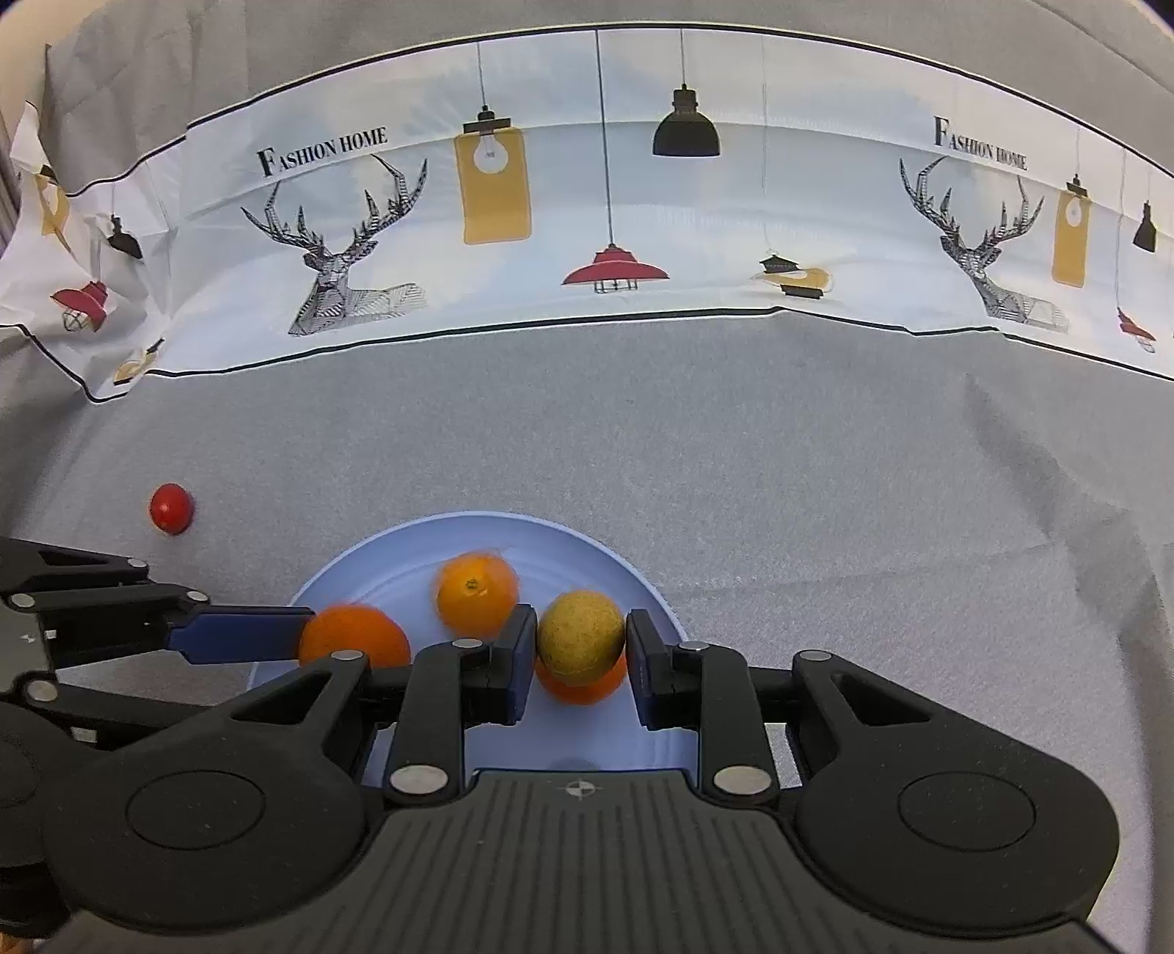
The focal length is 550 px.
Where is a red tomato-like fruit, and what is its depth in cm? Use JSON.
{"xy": [173, 508], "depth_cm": 27.6}
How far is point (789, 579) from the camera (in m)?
0.247
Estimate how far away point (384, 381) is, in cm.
34.8
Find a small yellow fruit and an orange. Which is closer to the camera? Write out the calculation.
Small yellow fruit: pixel (580, 627), depth ≈ 13.2 cm
Orange: pixel (475, 588), depth ≈ 21.6 cm
Compare the depths: 13.2 < 21.6
Closer to the camera: small yellow fruit
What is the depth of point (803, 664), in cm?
8.8
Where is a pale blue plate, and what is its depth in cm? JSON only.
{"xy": [389, 571], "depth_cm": 25.0}
